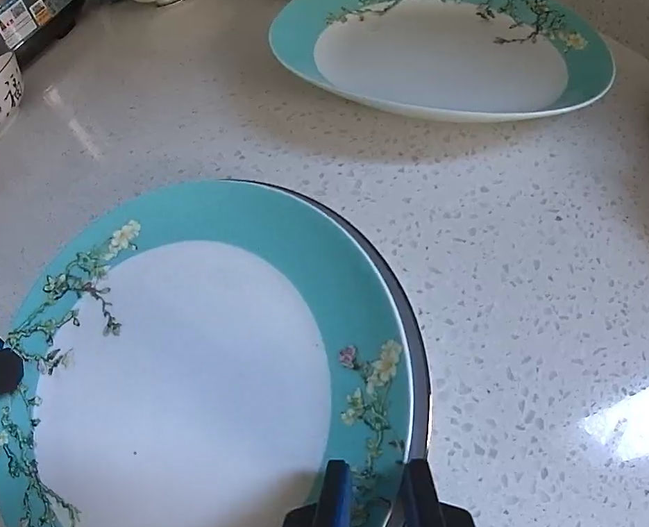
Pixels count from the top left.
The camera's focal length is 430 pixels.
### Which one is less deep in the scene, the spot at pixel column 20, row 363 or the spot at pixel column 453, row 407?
the spot at pixel column 453, row 407

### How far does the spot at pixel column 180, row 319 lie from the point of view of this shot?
around 16.3 cm

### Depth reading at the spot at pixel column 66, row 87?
around 32.7 cm

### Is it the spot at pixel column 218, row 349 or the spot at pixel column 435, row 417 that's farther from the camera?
the spot at pixel column 218, row 349

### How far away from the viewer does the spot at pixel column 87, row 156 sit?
around 25.6 cm

